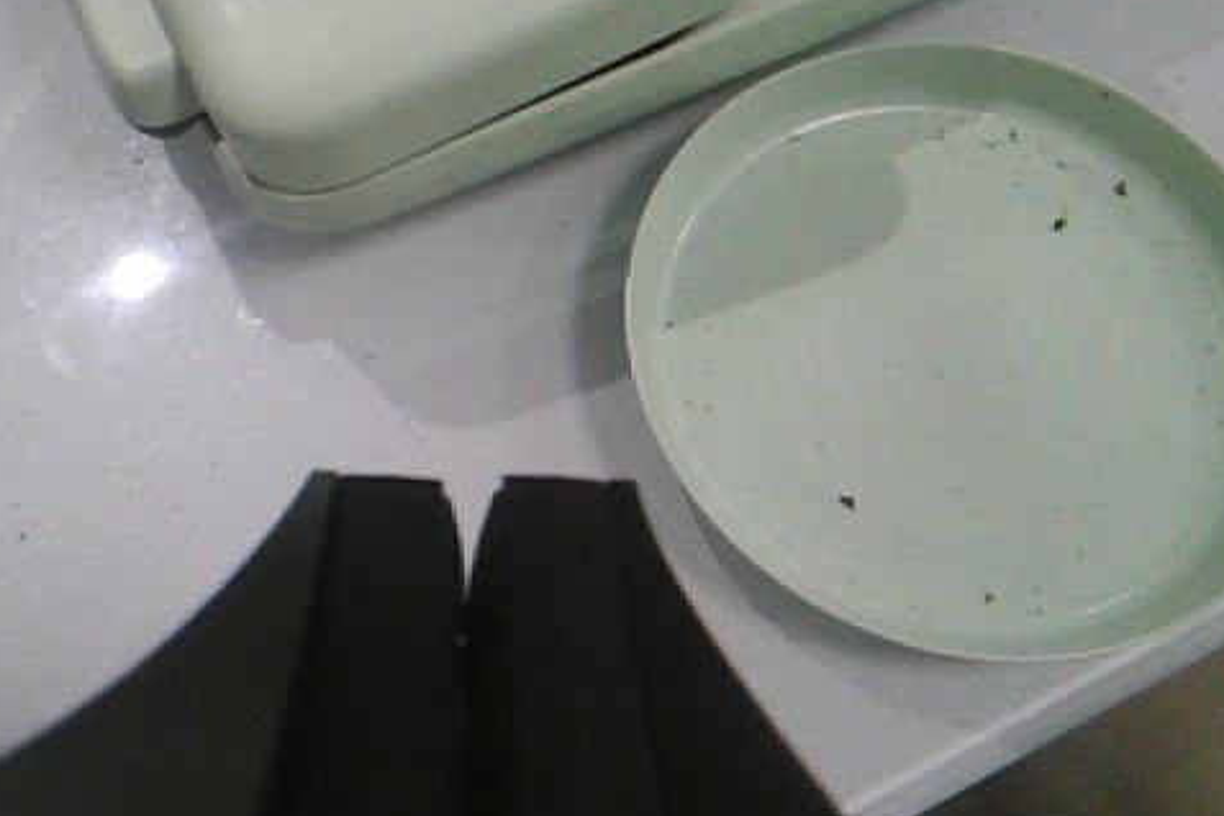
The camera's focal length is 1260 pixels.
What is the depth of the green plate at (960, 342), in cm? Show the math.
True size ≈ 18.3 cm
Edge pixels: (959, 47), (959, 658)
Size in the image = 658 - 47 = 611 px
Distance = focal length × true size / size in the image = 1260 × 18.3 / 611 = 37.7 cm
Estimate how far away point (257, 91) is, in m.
0.310
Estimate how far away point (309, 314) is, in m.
0.386
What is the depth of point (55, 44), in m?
0.433
